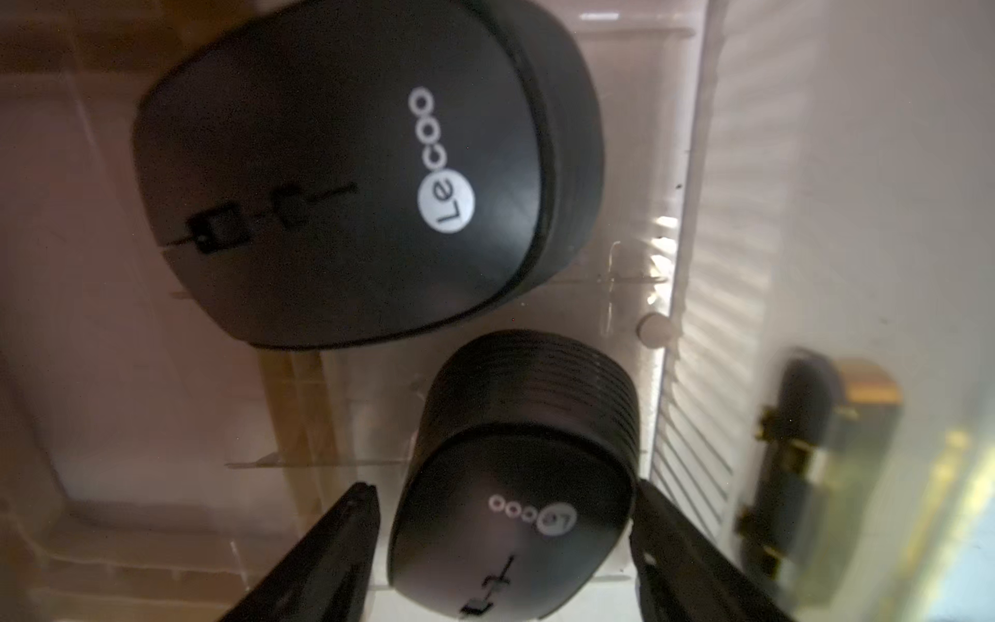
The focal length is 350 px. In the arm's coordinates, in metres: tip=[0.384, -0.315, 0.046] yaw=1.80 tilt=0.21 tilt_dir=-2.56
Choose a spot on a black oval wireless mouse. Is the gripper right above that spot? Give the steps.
Black oval wireless mouse: at (416, 122)
Spot straight below the gripper: (498, 503)
Error right in the picture ≈ -0.012 m
Error up in the picture ≈ 0.087 m
Picture right, in the arm's axes = (cos(yaw), sin(yaw)) = (cos(1.80), sin(1.80)) = (-0.227, 0.974)
Picture up, in the arm's axes = (-sin(yaw), cos(yaw)) = (-0.974, -0.227)
Move = error right × picture right + error up × picture up = -0.012 × (-0.227, 0.974) + 0.087 × (-0.974, -0.227) = (-0.082, -0.031) m
New position = tip + move = (0.384, -0.315) + (-0.082, -0.031) = (0.302, -0.346) m
Distance to move = √((-0.082)² + (-0.031)²) = 0.088 m
Lined up (within 0.02 m)? 0.088 ≥ 0.02, so no
